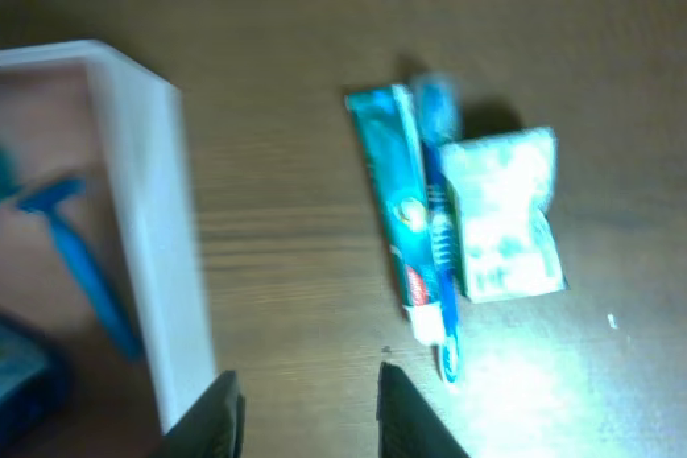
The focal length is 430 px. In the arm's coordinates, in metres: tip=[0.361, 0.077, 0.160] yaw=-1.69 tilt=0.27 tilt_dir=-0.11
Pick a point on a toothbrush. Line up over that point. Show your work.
Toothbrush: at (438, 120)
Spot straight below the gripper: (295, 250)
Gap right in the picture ≈ 0.078 m
Gap up in the picture ≈ 0.075 m
Picture right, in the arm's axes = (cos(yaw), sin(yaw)) = (cos(-1.69), sin(-1.69)) = (-0.119, -0.993)
Picture up, in the arm's axes = (-sin(yaw), cos(yaw)) = (0.993, -0.119)
Move = gap right * picture right + gap up * picture up = 0.078 * (-0.119, -0.993) + 0.075 * (0.993, -0.119) = (0.065, -0.086) m
Goal = tip + move = (0.361, 0.077) + (0.065, -0.086) = (0.426, -0.009) m
Distance to move = sqrt(0.065^2 + (-0.086)^2) = 0.108 m
Lined up before moving (within 0.02 m)? 0.108 >= 0.02, so no
